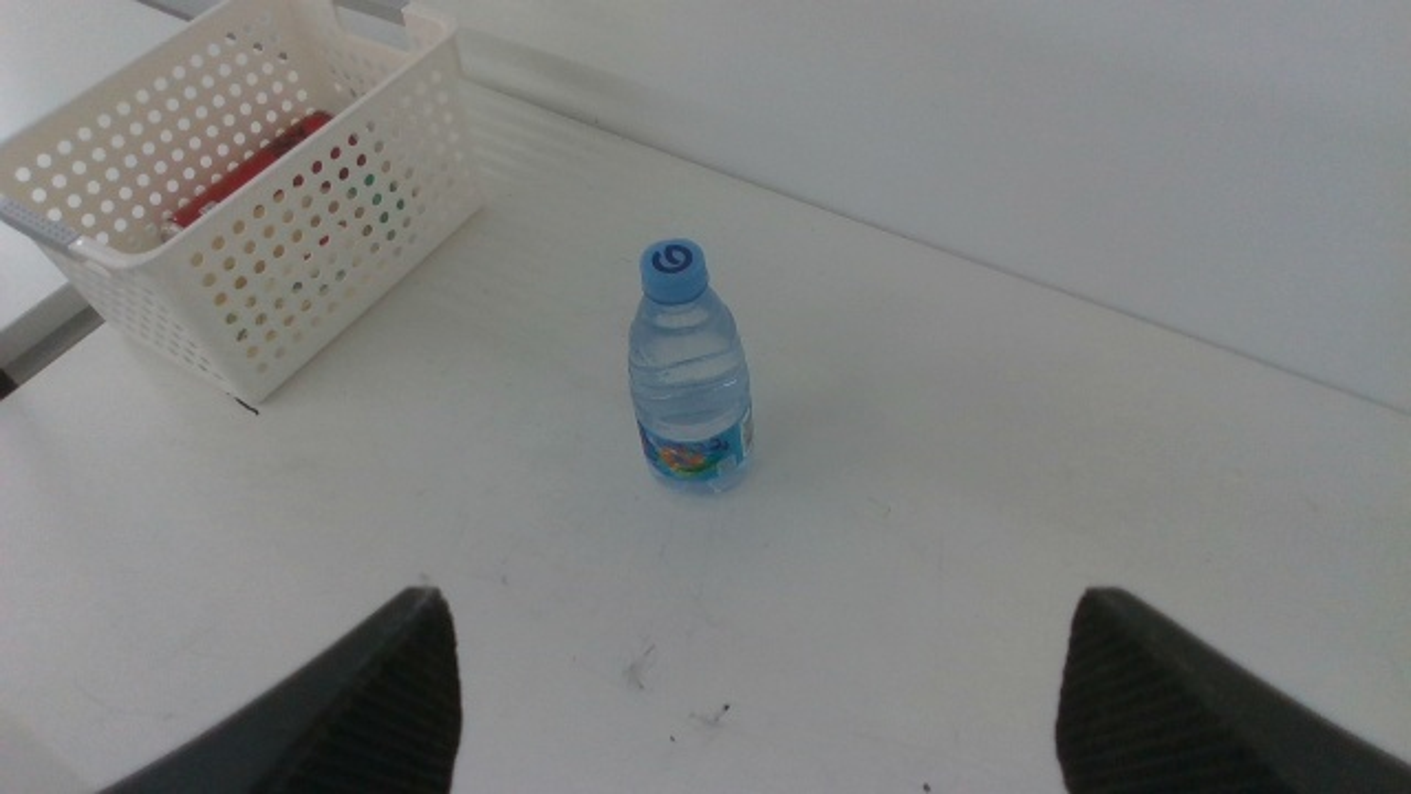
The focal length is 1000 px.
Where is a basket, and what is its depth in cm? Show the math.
Position in the image: (243, 294)
Edge pixels: (163, 47), (380, 294)
Span in the image = √((380 − 163)² + (294 − 47)²) = 329 px
True span ≈ 21.0 cm
Distance = focal length × true span / span in the image = 1000 × 21.0 / 329 = 63.8 cm
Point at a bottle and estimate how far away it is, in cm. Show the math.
Position in the image: (688, 371)
Edge pixels: (629, 373), (745, 359)
Span in the image = √((745 − 629)² + (373 − 359)²) = 117 px
True span ≈ 6.0 cm
Distance = focal length × true span / span in the image = 1000 × 6.0 / 117 = 51.3 cm
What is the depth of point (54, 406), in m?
0.663
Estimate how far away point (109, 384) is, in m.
0.670
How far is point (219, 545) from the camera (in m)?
0.585
